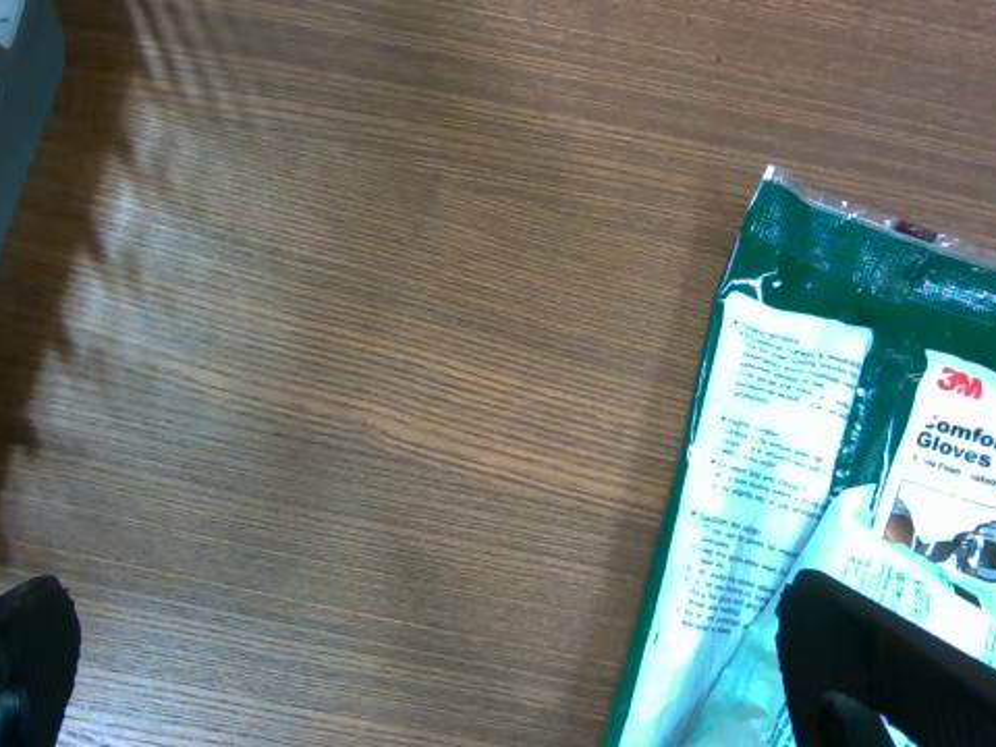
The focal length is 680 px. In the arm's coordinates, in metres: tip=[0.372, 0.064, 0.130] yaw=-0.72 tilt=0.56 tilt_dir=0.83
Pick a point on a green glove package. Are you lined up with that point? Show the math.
Green glove package: at (880, 426)
Spot straight below the gripper: (420, 513)
Gap right in the image ≈ 0.158 m
Gap up in the image ≈ 0.032 m
Image right, in the arm's axes = (cos(yaw), sin(yaw)) = (cos(-0.72), sin(-0.72)) = (0.752, -0.659)
Image up, in the arm's axes = (-sin(yaw), cos(yaw)) = (0.659, 0.752)
Move = gap right · image right + gap up · image up = 0.158 · (0.752, -0.659) + 0.032 · (0.659, 0.752) = (0.140, -0.080) m
Target = tip + move = (0.372, 0.064) + (0.140, -0.080) = (0.512, -0.016) m
Distance to move = √(0.140² + (-0.080)²) = 0.161 m
Lined up (within 0.02 m)? 0.161 ≥ 0.02, so no
